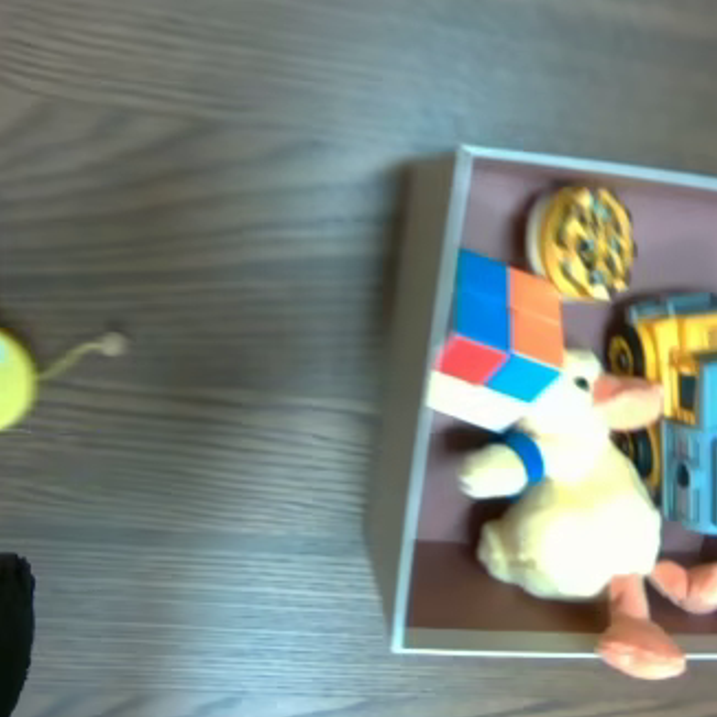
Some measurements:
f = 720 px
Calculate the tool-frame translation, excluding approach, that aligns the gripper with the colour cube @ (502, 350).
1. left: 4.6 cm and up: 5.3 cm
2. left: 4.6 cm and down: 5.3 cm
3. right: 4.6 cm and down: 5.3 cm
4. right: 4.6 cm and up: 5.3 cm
3
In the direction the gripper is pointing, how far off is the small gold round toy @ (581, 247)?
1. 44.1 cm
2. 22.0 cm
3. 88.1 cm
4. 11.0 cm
2
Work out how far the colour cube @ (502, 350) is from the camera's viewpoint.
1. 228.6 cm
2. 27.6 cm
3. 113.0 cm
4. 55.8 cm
2
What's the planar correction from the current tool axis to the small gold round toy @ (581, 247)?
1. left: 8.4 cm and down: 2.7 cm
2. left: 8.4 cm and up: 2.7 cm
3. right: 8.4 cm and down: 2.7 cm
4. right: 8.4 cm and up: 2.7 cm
3
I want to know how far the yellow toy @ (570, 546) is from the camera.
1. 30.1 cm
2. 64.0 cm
1
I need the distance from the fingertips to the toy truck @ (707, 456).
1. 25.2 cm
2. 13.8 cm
1
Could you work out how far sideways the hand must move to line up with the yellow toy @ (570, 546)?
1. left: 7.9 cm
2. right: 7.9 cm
2
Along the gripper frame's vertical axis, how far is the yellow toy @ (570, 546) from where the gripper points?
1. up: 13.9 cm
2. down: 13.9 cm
2
